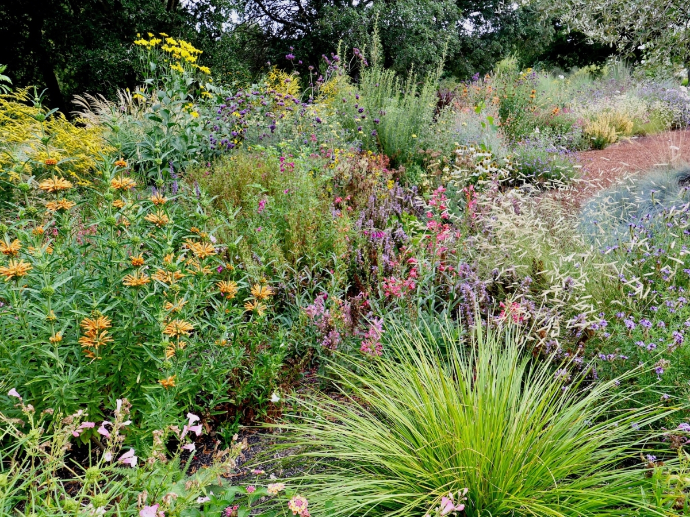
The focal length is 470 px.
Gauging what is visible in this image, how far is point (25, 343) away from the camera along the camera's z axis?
5.28ft

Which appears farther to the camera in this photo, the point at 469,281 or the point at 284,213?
the point at 284,213

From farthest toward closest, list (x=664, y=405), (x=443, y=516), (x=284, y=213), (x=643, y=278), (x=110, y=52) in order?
(x=110, y=52), (x=284, y=213), (x=643, y=278), (x=664, y=405), (x=443, y=516)

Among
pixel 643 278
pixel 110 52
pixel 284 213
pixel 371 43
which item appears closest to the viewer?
pixel 643 278

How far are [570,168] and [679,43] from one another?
1706mm

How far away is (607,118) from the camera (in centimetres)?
917

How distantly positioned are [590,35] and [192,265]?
634cm

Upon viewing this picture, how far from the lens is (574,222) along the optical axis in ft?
13.2

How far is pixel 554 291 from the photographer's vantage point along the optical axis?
263 centimetres

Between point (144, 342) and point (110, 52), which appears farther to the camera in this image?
point (110, 52)

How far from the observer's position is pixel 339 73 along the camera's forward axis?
724 cm

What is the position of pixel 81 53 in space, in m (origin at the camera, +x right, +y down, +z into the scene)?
(-6.96, -5.44, 12.31)

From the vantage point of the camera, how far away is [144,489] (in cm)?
126

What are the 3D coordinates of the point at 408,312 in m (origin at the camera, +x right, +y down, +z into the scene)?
(0.35, 0.30, 2.57)

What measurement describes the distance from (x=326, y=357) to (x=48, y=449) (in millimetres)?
1258

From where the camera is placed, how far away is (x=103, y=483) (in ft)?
5.75

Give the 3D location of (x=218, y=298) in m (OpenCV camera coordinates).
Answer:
(-0.77, 0.25, 2.84)

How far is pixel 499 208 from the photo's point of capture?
128 inches

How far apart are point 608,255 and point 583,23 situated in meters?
4.60

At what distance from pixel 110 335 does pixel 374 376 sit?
3.56ft

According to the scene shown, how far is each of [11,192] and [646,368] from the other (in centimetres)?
494

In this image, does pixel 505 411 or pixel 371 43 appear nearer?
pixel 505 411

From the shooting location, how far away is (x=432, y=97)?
6.83 metres
